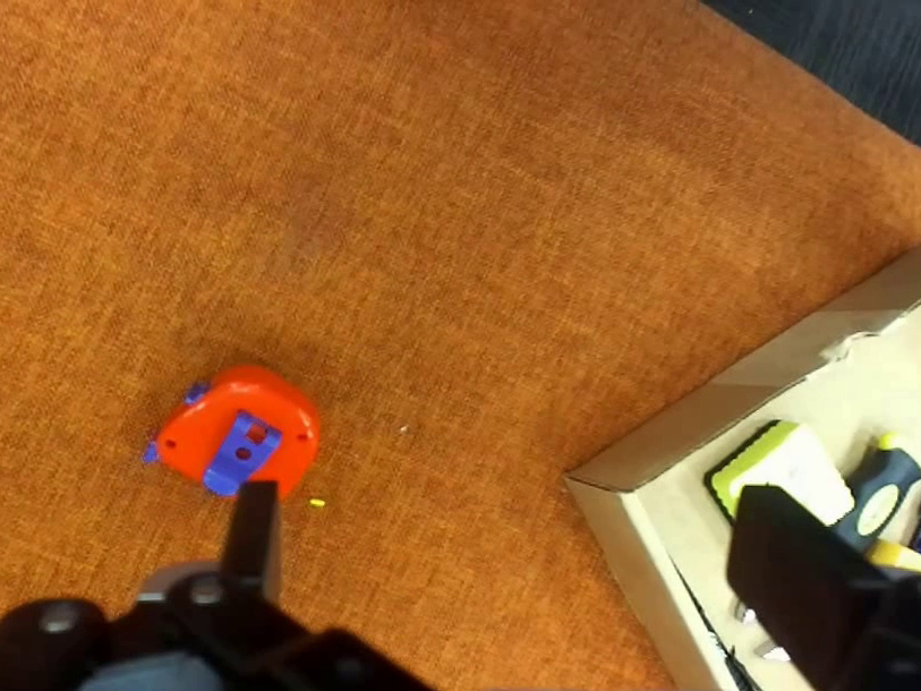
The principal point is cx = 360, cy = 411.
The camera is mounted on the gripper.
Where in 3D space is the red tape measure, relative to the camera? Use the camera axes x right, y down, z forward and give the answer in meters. (-0.029, 0.007, 0.331)
